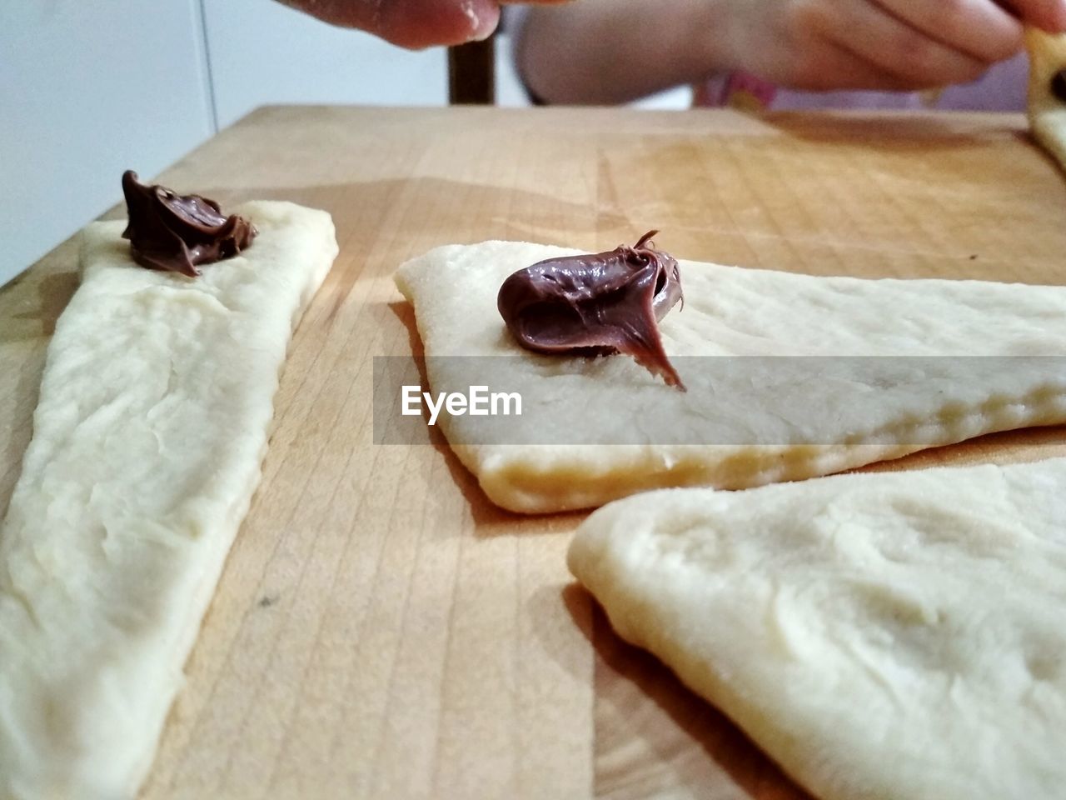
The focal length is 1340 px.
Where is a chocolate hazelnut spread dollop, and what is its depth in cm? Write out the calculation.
Pixel: (597, 305)
Opposite edges: (497, 305), (682, 301)
Apparent size = √((682 - 497)² + (305 - 301)²) = 185 px
True size ≈ 3.3 cm
Depth = focal length × true size / apparent size = 1340 × 3.3 / 185 = 23.9 cm
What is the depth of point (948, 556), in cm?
19.7
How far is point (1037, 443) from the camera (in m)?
0.235
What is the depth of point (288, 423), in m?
0.240
